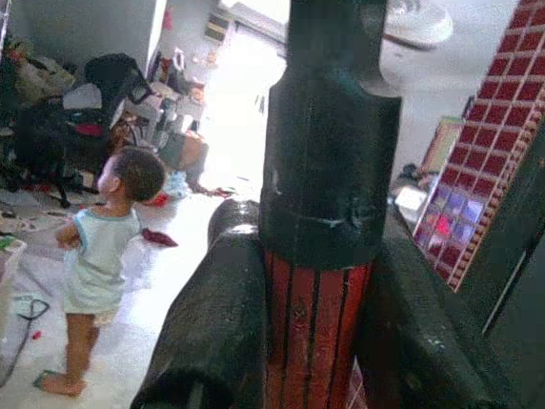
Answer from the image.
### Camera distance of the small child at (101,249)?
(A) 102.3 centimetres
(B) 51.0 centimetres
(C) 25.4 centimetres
(A) 102.3 centimetres

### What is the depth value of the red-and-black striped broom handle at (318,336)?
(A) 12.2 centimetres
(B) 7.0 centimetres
(B) 7.0 centimetres

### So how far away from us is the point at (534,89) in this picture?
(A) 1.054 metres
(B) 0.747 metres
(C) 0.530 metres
(B) 0.747 metres

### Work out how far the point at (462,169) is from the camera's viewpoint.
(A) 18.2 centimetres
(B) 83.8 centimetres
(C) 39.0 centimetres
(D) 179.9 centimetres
(B) 83.8 centimetres

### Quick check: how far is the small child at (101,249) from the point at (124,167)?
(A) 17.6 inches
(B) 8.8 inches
(B) 8.8 inches

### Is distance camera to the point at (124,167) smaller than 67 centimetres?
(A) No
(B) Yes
(A) No

